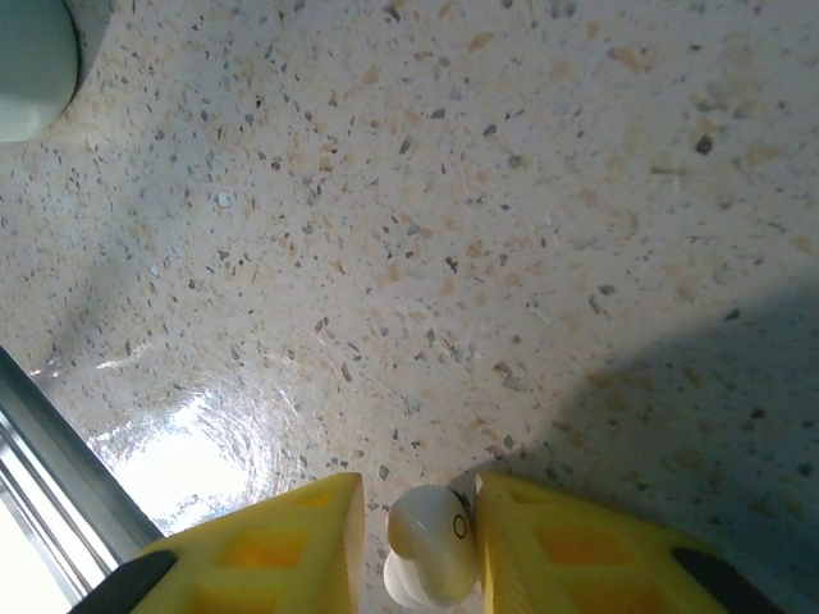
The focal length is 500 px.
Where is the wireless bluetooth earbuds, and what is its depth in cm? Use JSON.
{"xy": [430, 548], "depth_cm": 8.7}
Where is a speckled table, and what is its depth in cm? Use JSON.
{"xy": [512, 230], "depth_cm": 7.9}
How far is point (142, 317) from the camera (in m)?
0.154
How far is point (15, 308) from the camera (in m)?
0.218
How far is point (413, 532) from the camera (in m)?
0.088
